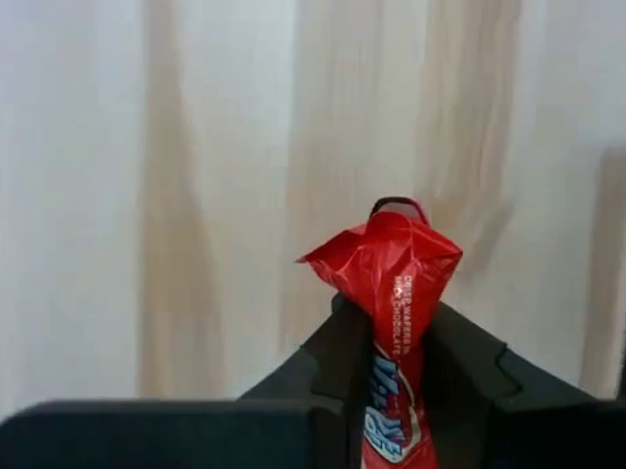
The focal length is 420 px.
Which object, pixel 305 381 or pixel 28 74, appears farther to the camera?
pixel 28 74

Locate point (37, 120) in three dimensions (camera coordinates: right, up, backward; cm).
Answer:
(-8.3, 3.5, -13.6)

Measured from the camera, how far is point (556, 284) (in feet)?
0.52

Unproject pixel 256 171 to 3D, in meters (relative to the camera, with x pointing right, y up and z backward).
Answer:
(-0.018, 0.021, -0.142)

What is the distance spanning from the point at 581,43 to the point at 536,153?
42 mm

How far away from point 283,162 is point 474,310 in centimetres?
9.0

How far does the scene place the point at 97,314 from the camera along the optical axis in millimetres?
146

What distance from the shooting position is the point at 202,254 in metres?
0.14

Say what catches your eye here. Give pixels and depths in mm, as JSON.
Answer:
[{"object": "red-wrapped candy", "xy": [386, 279], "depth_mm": 87}, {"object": "wrapper", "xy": [387, 341], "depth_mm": 86}]

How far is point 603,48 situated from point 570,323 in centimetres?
10.5

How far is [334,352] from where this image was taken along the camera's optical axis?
73 millimetres

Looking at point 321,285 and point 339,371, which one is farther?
point 321,285

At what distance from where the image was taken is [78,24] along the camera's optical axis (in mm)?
132

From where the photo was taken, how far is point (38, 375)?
14.7 centimetres

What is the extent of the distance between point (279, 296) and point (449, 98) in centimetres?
9.1

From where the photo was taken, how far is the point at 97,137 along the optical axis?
137 millimetres

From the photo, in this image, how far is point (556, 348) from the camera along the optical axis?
0.531 ft

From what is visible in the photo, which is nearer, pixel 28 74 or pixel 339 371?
pixel 339 371
